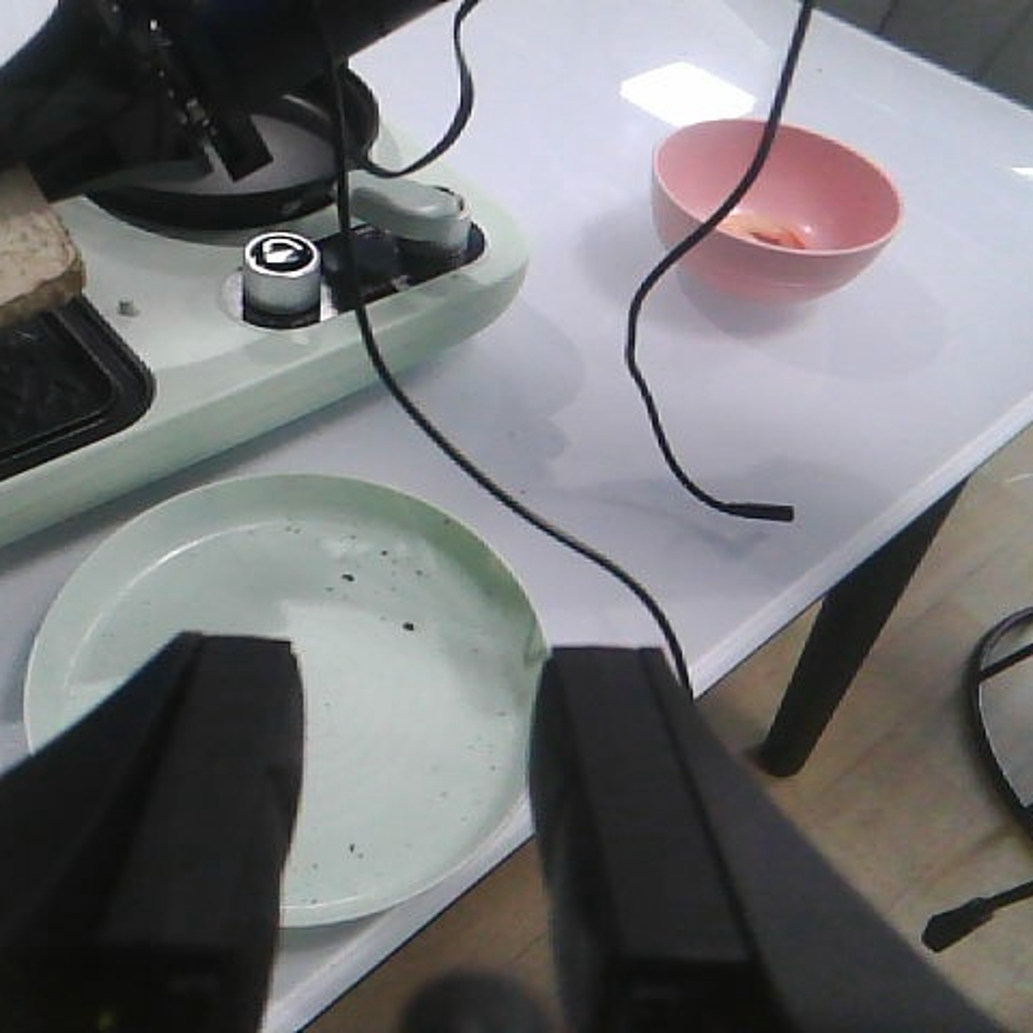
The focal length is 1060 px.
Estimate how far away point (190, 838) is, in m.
0.083
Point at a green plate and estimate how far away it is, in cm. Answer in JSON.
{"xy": [409, 625], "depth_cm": 41.7}
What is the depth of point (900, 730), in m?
1.306
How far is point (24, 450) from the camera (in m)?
0.386
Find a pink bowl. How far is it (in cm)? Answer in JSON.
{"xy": [821, 209], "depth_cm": 60.8}
